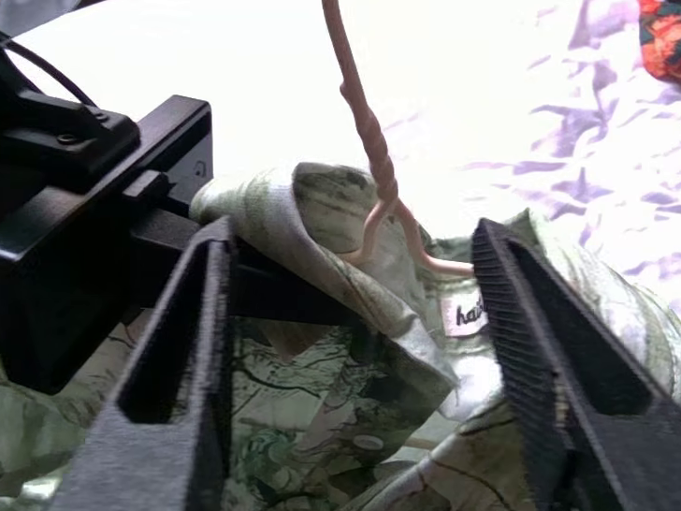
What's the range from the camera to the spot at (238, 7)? Depth: 76.2 cm.
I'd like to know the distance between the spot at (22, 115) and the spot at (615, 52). approx 82.3 cm
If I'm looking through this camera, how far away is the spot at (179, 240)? It's 16.4 cm away.
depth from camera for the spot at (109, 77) Approximately 68.9 cm.
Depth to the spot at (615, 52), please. The spot at (615, 52) sits about 81.4 cm away.
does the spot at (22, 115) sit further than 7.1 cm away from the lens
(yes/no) yes
